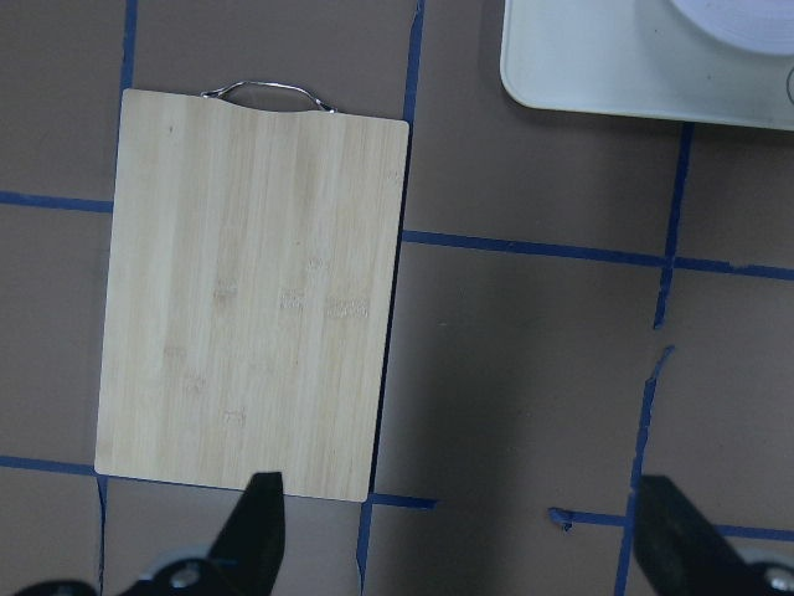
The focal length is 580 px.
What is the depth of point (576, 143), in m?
0.50
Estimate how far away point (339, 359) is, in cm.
50.8
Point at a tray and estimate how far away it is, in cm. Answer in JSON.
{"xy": [620, 75], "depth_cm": 48.8}
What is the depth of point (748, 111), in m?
0.49
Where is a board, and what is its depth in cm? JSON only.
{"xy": [254, 286], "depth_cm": 50.3}
